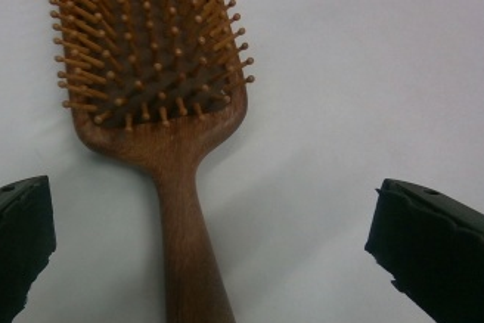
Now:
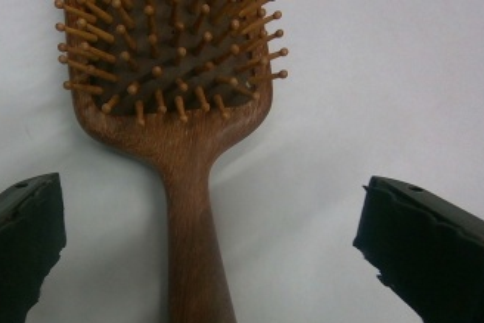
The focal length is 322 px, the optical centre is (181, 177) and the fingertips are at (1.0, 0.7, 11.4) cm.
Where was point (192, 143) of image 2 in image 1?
[177, 147]
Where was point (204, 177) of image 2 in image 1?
[190, 176]
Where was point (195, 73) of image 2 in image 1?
[174, 85]
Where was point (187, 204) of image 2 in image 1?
[177, 200]
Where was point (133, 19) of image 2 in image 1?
[119, 47]
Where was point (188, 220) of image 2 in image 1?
[178, 214]
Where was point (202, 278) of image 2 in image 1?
[194, 265]
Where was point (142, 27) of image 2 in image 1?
[126, 52]
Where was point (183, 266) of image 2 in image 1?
[176, 255]
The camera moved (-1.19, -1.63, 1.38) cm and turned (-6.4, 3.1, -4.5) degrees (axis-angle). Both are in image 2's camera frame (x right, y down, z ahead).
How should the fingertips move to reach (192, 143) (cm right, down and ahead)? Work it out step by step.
In image 1: (177, 147)
Lens distortion: small
With the camera's turn undone = (177, 147) rotated by (6.4, -3.1, 4.5) degrees = (163, 109)
Disparity in y = 109 − 143 = -34 px
Pixels from centre = 109 − 177 = -68 px
Depth = (focal length × move down − pixels from centre × move ahead) / disparity = (322 × (-1.63) − (-68) × 1.38) / (-34) = (-524.86 − (-93.84)) / (-34) = -431.02 / (-34) = 12.7 cm
Right of the camera = (x − centre x) × depth / focal length = (192 − 181) × 12.7 / 322 = 0.4 cm
Down from the camera = (y − centre y) × depth / focal length = (143 − 177) × 12.7 / 322 = -1.3 cm
Offset = (right, down, depth) − fingertips = (0.4, -1.3, 12.7) − (1.0, 0.7, 11.4) = (-0.6, -2.0, 1.3) cm
If I closed now, would that point be between the fingertips? no
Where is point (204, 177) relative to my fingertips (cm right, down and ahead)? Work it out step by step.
In image 1: (190, 176)
Lens distortion: small
With the camera's turn undone = (190, 176) rotated by (6.4, -3.1, 4.5) degrees = (174, 140)
Disparity in y = 140 − 177 = -37 px
Pixels from centre = 140 − 177 = -37 px
Depth = (focal length × move down − pixels from centre × move ahead) / disparity = (322 × (-1.63) − (-37) × 1.38) / (-37) = (-524.86 − (-51.06)) / (-37) = -473.8 / (-37) = 12.8 cm
Right of the camera = (x − centre x) × depth / focal length = (204 − 181) × 12.8 / 322 = 0.9 cm
Down from the camera = (y − centre y) × depth / focal length = (177 − 177) × 12.8 / 322 = 0.0 cm
Offset = (right, down, depth) − fingertips = (0.9, 0.0, 12.8) − (1.0, 0.7, 11.4) = (-0.1, -0.7, 1.4) cm
If I closed now, would that point be between the fingertips? no
